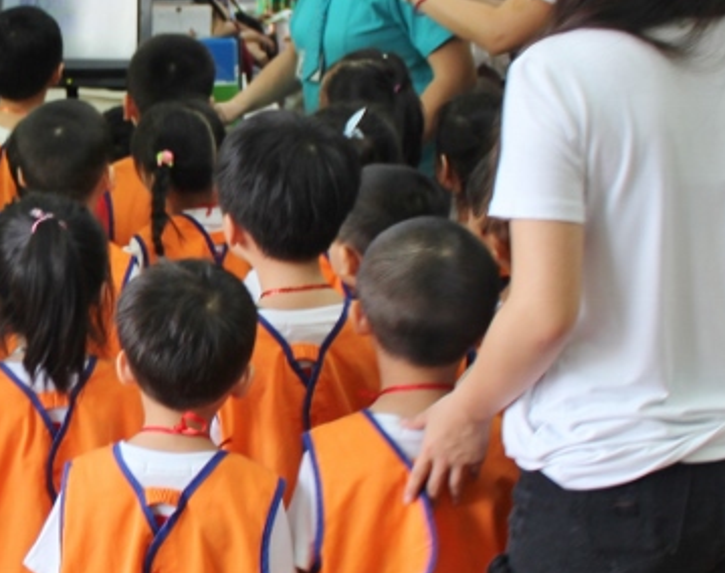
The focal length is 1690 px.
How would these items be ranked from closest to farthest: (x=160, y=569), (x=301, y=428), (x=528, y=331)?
(x=528, y=331), (x=160, y=569), (x=301, y=428)

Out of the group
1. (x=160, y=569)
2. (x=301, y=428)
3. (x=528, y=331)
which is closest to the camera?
(x=528, y=331)

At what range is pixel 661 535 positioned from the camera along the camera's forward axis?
1.68m

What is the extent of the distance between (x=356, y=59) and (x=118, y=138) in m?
0.85

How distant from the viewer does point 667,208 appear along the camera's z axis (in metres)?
1.67

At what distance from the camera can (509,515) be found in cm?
194

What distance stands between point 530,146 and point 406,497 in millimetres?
469

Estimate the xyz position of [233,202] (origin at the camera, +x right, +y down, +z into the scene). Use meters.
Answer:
(-0.18, -0.12, 2.41)

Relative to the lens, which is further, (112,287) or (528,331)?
(112,287)

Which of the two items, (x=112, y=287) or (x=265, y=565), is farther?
(x=112, y=287)

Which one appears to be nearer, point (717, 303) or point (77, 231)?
point (717, 303)

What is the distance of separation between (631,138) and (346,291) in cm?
88

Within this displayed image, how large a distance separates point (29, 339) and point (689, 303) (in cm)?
94

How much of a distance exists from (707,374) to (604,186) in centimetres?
22

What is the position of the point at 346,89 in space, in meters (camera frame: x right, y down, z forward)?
(-0.03, -0.38, 3.25)

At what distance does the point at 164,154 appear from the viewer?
2.94 meters

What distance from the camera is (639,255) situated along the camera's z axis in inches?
66.1

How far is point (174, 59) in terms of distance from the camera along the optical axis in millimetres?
3792

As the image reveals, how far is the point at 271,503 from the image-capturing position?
201cm

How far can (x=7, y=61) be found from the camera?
3450 mm

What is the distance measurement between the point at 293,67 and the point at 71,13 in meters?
1.58

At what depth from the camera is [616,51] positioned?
166 cm

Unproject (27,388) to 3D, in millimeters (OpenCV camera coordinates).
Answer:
(-446, 136, 2240)
